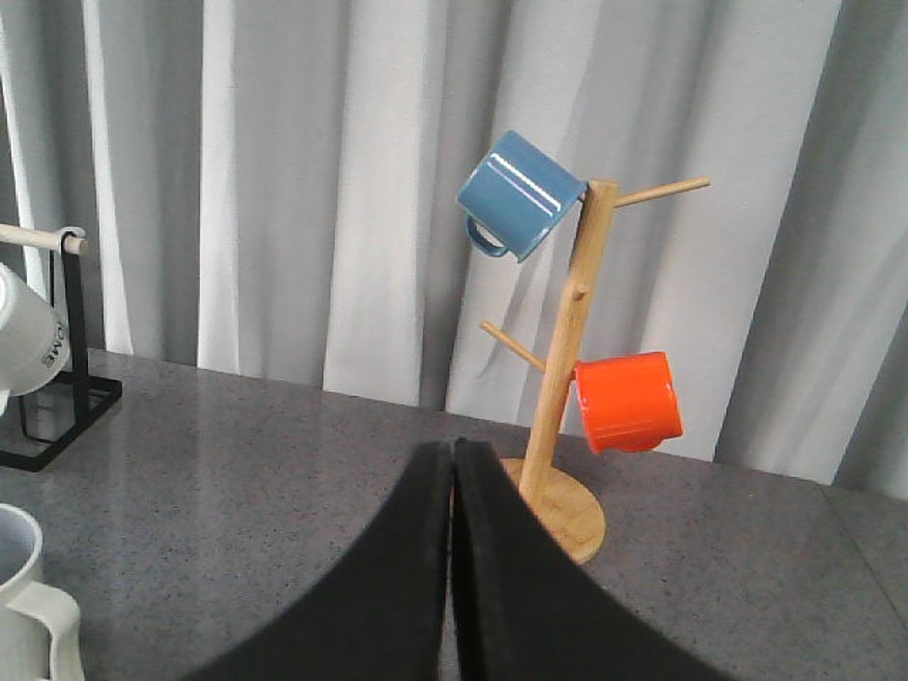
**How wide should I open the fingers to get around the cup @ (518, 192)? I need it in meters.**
0.067 m

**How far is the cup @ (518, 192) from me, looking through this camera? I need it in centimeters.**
47.1 cm

